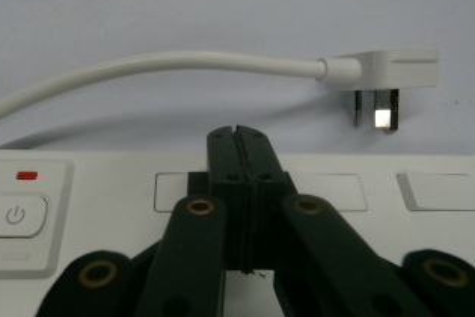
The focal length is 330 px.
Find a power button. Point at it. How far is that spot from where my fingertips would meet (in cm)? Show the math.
Where the fingertips would meet: pixel (230, 154), depth: about 11.2 cm
Power button: pixel (17, 213), depth: about 10.4 cm
Forward = object depth - fingertip depth = 10.4 - 11.2 = -0.8 cm
Right of the fingertips: about -6.9 cm
Down from the fingertips: about 1.8 cm
Total distance = sqrt(forward^2 + right^2 + down^2) = sqrt((-0.8)^2 + (-6.9)^2 + 1.8^2) = 7.2 cm
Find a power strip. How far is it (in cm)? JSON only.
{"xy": [61, 206], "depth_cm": 10.7}
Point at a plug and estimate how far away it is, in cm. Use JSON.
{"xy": [380, 71], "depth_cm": 13.3}
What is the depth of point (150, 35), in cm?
18.2
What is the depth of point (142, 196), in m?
0.111
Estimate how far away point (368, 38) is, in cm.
19.1
